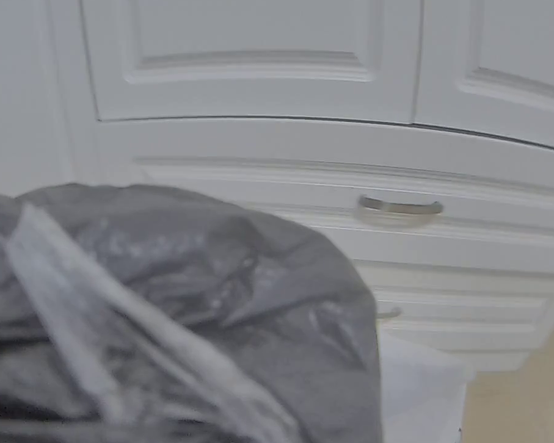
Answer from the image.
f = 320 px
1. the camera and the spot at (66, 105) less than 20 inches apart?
Yes.
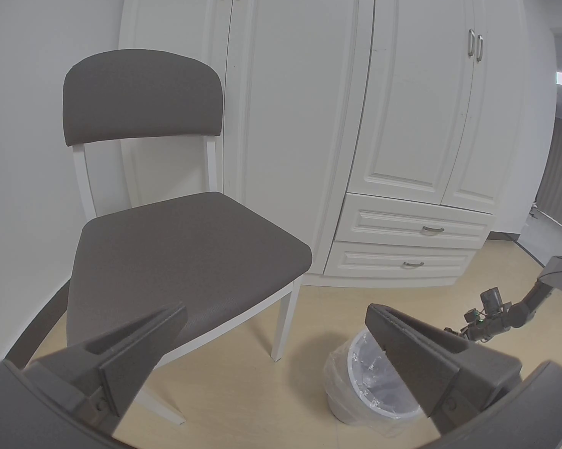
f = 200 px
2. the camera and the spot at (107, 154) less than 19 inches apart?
No.
